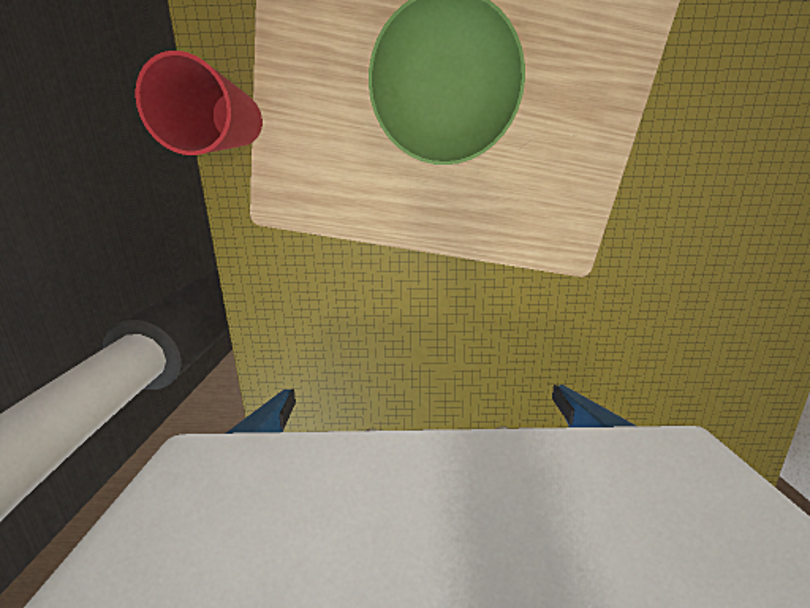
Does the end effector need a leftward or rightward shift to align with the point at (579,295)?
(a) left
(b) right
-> (b)
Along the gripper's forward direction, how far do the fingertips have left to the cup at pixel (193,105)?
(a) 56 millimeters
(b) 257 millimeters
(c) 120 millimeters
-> (b)
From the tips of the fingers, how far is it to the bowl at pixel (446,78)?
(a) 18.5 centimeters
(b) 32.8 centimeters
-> (b)
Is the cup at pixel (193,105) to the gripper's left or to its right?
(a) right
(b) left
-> (b)
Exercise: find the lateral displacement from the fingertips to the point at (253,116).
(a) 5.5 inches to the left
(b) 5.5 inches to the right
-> (a)
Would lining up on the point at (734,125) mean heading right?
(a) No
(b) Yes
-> (b)
